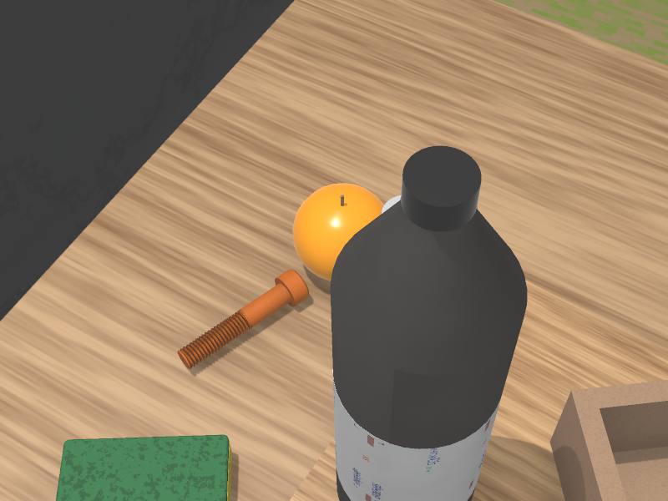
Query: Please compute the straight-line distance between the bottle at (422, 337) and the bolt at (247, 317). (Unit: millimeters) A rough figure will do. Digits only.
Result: 293
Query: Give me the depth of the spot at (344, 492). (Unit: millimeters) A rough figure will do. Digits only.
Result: 580
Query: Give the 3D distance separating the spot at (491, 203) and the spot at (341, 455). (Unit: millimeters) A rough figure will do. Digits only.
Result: 287
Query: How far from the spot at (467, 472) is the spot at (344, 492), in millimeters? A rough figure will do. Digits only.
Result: 93
